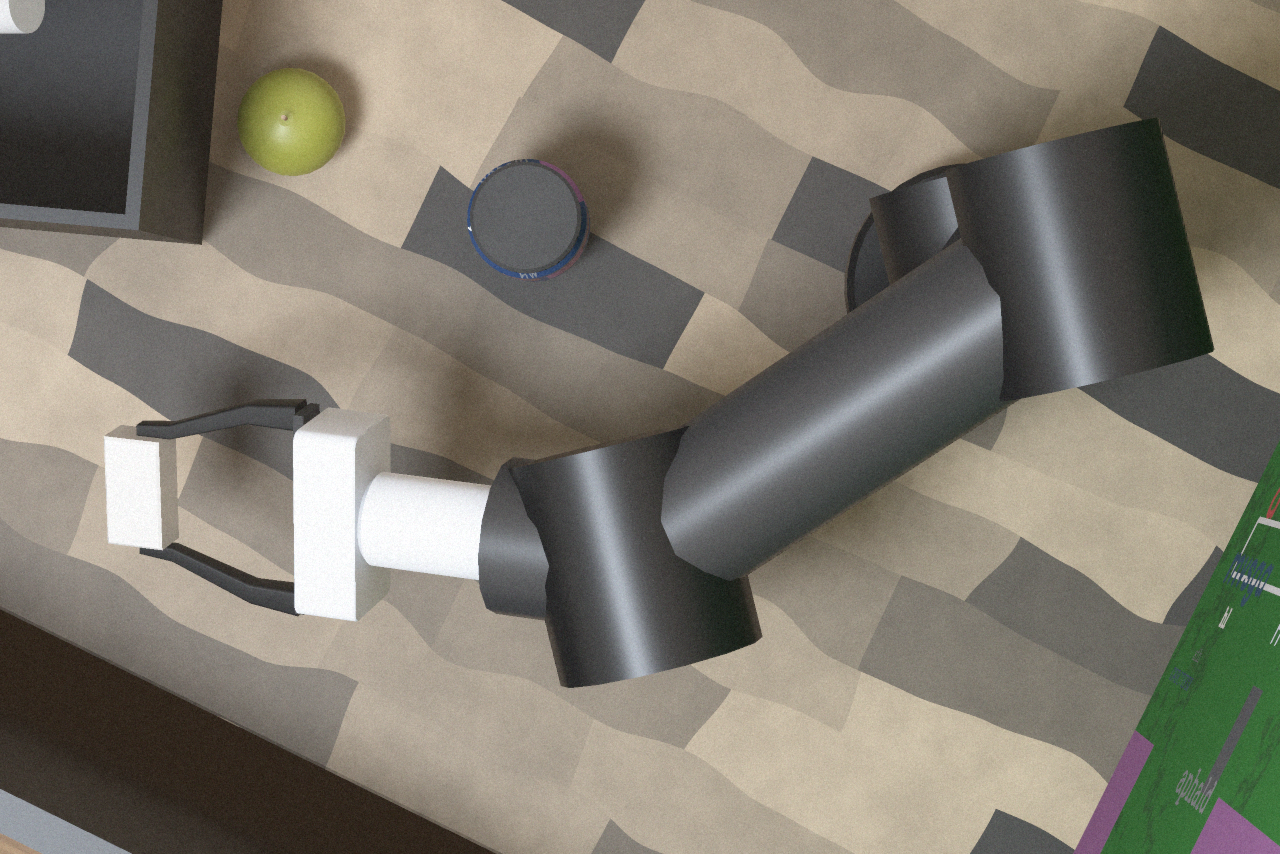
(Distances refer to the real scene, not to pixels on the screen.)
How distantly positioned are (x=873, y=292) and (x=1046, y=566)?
190mm

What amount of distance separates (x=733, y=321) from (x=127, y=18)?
38.7 cm

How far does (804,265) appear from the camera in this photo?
1827 mm

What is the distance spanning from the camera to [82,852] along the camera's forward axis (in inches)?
63.21

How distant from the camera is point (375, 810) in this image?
2.041 m

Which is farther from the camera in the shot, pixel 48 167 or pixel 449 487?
pixel 48 167

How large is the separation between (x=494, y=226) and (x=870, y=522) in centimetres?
28.9

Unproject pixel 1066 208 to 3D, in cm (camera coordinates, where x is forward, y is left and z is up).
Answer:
(147.5, -19.7, 10.1)

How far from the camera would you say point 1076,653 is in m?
1.831

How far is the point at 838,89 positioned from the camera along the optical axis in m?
1.824

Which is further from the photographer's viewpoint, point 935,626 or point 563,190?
point 935,626

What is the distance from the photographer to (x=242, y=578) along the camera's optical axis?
168.7 cm

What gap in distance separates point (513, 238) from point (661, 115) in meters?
0.155

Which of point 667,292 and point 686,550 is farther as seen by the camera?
point 667,292

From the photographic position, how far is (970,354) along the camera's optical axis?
59.44 inches

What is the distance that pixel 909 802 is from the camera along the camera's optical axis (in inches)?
72.19

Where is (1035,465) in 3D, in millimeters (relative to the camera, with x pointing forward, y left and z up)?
(1829, -226, -22)

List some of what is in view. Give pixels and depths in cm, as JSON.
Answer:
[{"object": "jar", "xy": [528, 220], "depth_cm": 171.7}]
